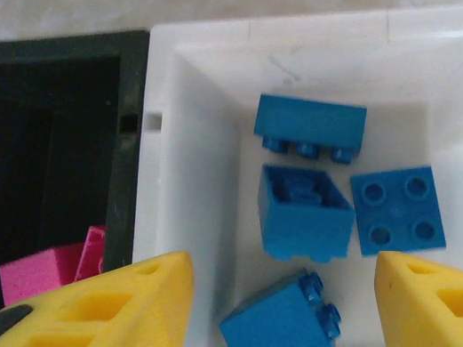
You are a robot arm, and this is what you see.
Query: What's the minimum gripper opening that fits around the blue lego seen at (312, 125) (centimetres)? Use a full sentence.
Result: The blue lego seen at (312, 125) is approximately 2.4cm in width.
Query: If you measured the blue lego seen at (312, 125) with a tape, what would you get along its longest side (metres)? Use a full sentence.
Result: The actual length of the blue lego seen at (312, 125) is close to 0.047m.
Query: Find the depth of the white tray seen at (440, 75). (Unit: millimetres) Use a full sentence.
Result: The camera is separated from the white tray seen at (440, 75) by 127mm.
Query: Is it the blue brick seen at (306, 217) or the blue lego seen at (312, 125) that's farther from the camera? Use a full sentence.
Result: Ranking the blue brick seen at (306, 217) and the blue lego seen at (312, 125) by depth, the farther comes out as the blue lego.
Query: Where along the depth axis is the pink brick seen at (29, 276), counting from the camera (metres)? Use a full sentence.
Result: The distance from the camera to the pink brick seen at (29, 276) is 0.167m.
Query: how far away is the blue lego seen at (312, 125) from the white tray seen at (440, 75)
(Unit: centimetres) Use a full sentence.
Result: A string stretched from the white tray seen at (440, 75) to the blue lego seen at (312, 125) would measure 5.4cm.
